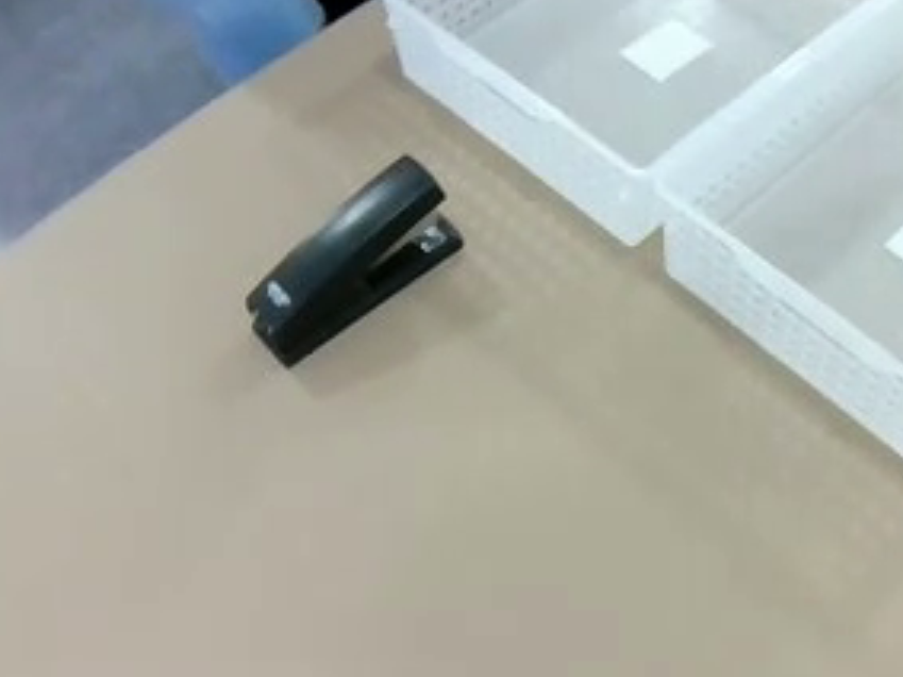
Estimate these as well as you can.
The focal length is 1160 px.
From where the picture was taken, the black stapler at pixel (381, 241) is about 567 millimeters away.
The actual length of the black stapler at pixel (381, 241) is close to 117 millimeters.
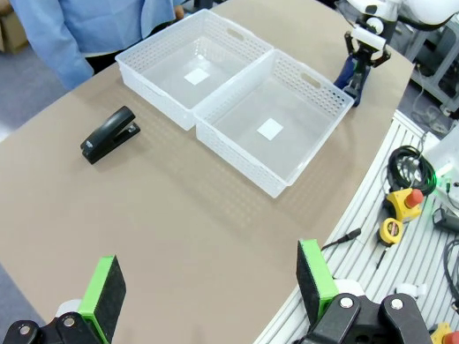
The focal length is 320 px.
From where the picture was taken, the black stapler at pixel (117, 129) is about 567 millimeters away.
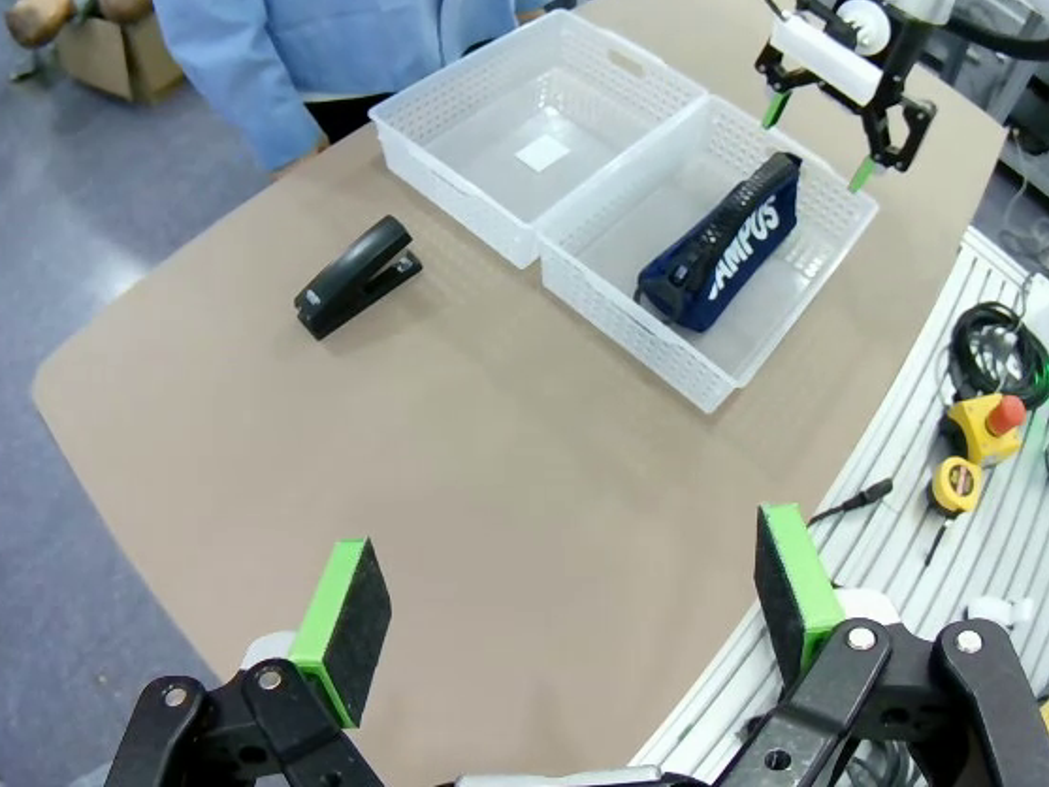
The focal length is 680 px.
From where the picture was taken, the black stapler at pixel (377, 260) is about 565 millimeters away.
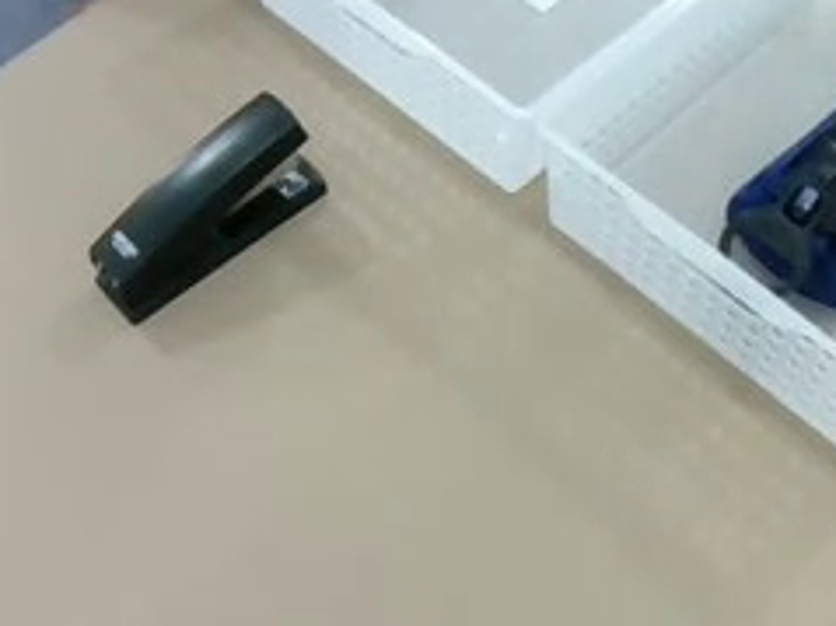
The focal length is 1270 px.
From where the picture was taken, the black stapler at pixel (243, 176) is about 565 millimeters away.
